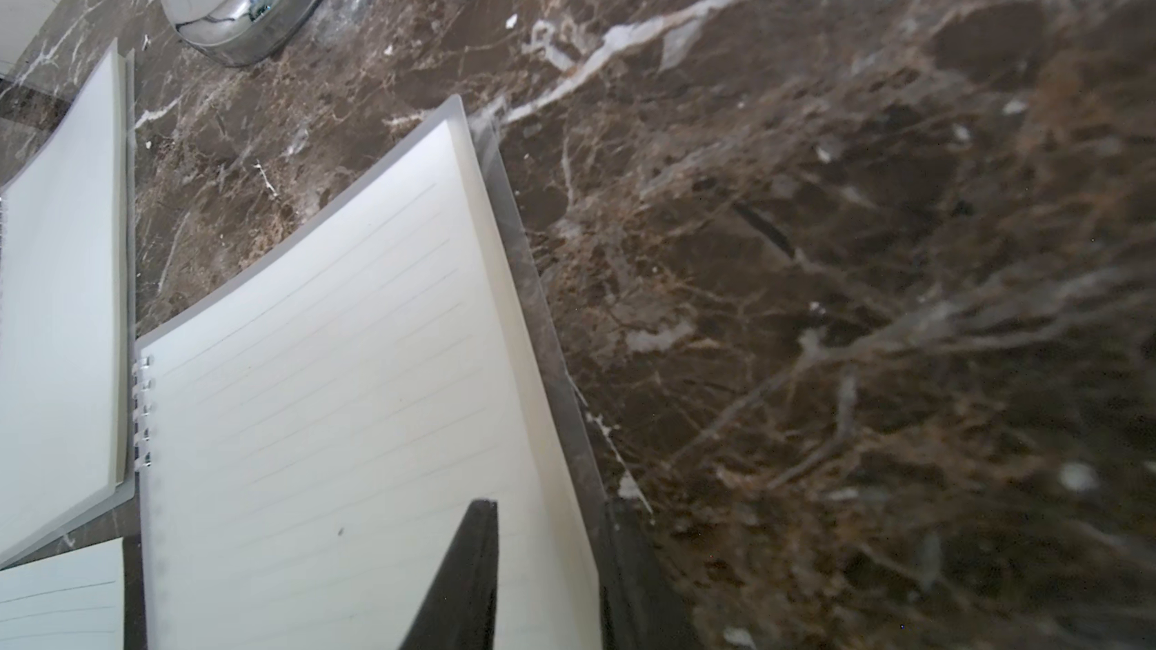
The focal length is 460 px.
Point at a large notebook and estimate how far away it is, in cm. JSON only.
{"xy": [54, 456], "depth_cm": 24.8}
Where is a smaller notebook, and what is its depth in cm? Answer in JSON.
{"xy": [54, 617], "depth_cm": 22.6}
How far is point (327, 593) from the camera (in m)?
0.14
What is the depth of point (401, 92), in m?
0.16
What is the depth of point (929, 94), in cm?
8.8
